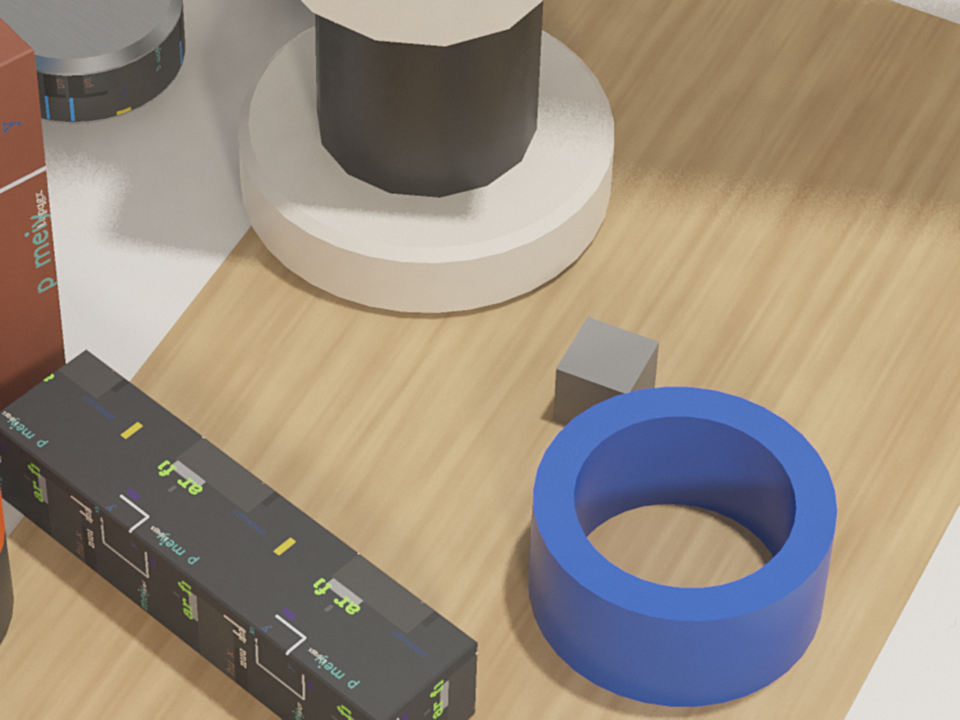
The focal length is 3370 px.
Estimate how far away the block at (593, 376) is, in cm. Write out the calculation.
Actual size ≈ 2.9 cm
Edge pixels: (558, 364), (633, 390)
Size in pixels = √((633 − 558)² + (390 − 364)²) = 79 px
Distance from the camera = focal length × actual size / size in pixels = 3370 × 2.9 / 79 = 123.7 cm
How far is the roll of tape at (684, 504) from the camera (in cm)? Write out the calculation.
Actual size ≈ 11.4 cm
Edge pixels: (656, 704), (701, 388)
Size in pixels = √((701 − 656)² + (704 − 388)²) = 319 px
Distance from the camera = focal length × actual size / size in pixels = 3370 × 11.4 / 319 = 120.4 cm
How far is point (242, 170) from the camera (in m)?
1.288
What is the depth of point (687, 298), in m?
1.280
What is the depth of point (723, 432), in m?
1.177
